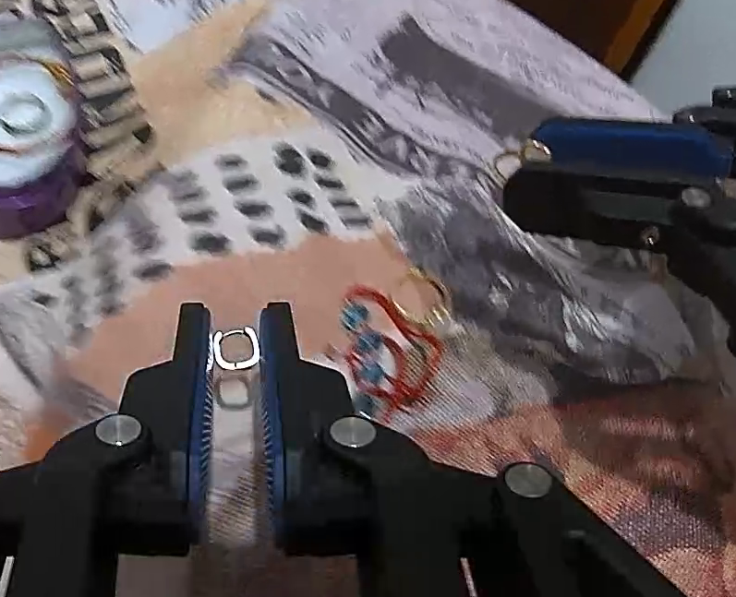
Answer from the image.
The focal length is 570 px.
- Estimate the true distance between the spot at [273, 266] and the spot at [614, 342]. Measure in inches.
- Looks like 4.7 in.
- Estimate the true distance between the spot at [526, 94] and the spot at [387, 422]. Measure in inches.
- Looks like 8.8 in.
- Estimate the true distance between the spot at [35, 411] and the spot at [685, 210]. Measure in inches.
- Looks like 7.4 in.
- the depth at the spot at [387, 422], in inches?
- Roughly 6.0 in.
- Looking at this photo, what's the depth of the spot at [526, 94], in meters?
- Estimated at 0.300 m.
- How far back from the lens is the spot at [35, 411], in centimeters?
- About 15.9 cm from the camera.
